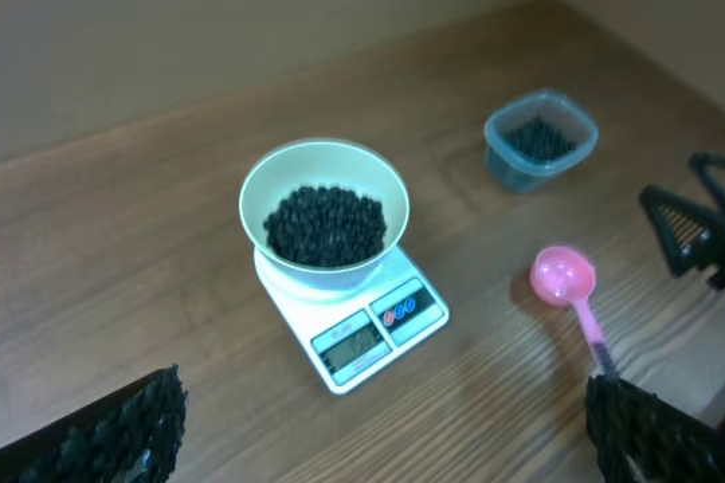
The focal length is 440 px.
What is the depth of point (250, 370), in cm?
43.1
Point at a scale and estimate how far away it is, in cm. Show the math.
Location: (357, 324)
Edge pixels: (292, 326), (405, 253)
Size in pixels = √((405 - 292)² + (326 - 253)²) = 135 px
True size ≈ 14.8 cm
Depth = focal length · true size / size in pixels = 440 · 14.8 / 135 = 48.2 cm
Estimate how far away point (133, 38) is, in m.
0.51
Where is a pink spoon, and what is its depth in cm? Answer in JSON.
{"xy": [563, 279], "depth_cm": 50.5}
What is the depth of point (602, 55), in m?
0.84
